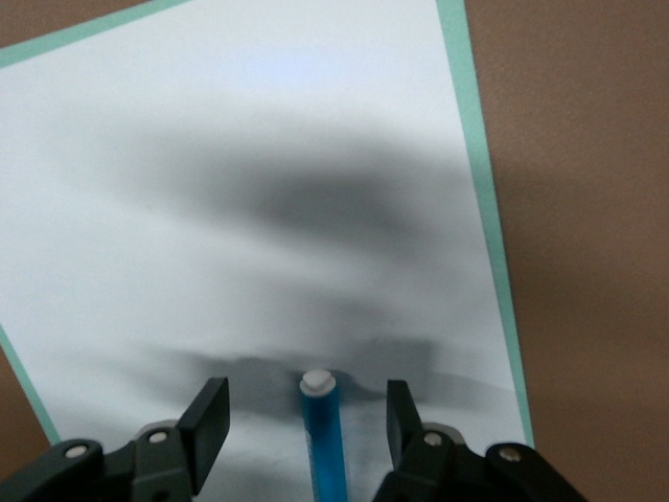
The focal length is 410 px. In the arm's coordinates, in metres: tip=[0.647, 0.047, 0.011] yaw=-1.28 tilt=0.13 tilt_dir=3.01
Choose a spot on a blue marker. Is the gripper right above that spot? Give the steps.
Blue marker: pixel (321, 438)
Spot straight below the gripper: (311, 396)
Gap right in the picture ≈ 0.003 m
Gap up in the picture ≈ -0.020 m
Picture right, in the arm's axes = (cos(yaw), sin(yaw)) = (cos(-1.28), sin(-1.28)) = (0.287, -0.958)
Picture up, in the arm's axes = (-sin(yaw), cos(yaw)) = (0.958, 0.287)
Move = gap right × picture right + gap up × picture up = 0.003 × (0.287, -0.958) + (-0.020) × (0.958, 0.287) = (-0.018, -0.009) m
New position = tip + move = (0.647, 0.047) + (-0.018, -0.009) = (0.629, 0.038) m
Length of the move = √((-0.018)² + (-0.009)²) = 0.02012 m
Lined up (within 0.02 m)? 0.02012 ≥ 0.02, so no
